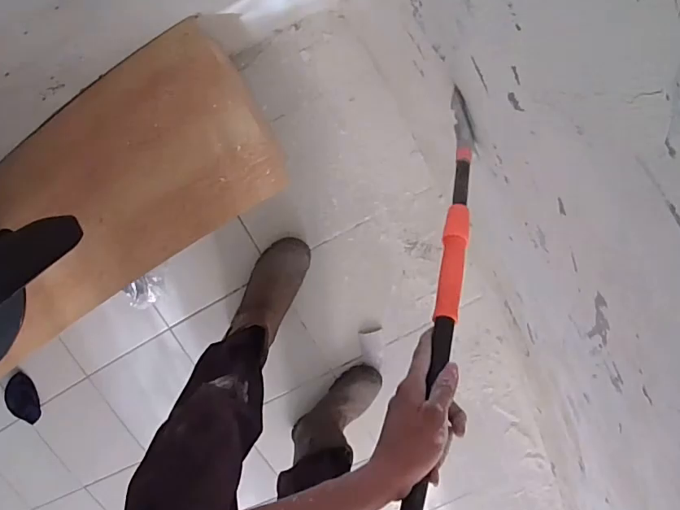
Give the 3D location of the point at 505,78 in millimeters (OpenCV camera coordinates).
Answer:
(164, -180, 463)

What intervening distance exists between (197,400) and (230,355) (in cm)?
17.9

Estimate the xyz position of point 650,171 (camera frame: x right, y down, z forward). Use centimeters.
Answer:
(20.7, -6.2, 28.7)

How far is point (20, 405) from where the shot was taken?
4.042 ft

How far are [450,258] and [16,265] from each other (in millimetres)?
516

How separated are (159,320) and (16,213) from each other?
0.537 meters

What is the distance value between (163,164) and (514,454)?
1.250 meters

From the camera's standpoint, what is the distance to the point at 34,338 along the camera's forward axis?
0.787 meters

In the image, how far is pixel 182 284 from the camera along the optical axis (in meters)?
1.149

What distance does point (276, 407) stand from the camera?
1.262 metres

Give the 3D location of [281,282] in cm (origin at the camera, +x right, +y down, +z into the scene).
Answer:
(-13.1, 6.1, 112.6)

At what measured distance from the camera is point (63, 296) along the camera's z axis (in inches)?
29.88

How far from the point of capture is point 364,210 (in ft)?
3.752

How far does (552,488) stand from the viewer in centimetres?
138.7

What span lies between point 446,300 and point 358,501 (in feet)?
0.758

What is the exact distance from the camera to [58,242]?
2.004 feet

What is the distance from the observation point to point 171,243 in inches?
29.68
